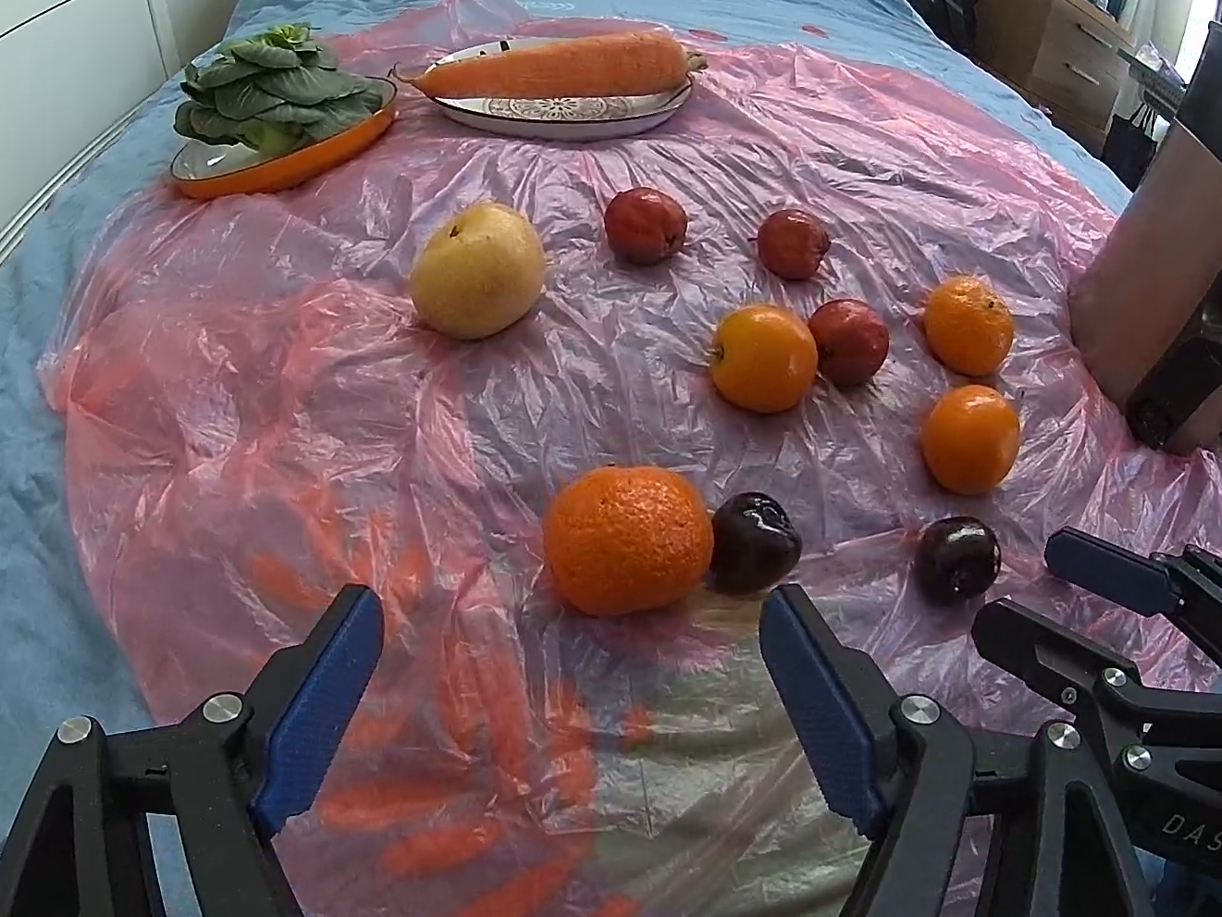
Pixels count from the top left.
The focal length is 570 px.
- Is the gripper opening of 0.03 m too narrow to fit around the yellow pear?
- Yes
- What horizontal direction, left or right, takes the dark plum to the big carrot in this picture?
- Left
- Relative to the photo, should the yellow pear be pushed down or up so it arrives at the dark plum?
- Down
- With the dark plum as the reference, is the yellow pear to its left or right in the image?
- Left
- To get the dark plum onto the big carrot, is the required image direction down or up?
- Up
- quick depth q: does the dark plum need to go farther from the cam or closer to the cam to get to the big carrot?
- Farther
